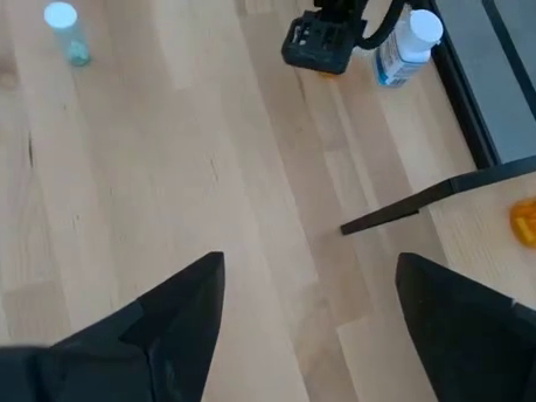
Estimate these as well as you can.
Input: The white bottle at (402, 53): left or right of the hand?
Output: right
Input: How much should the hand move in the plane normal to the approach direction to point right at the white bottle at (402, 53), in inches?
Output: right 4.9, up 2.8
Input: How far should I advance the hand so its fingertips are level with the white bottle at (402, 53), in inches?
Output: 13.7
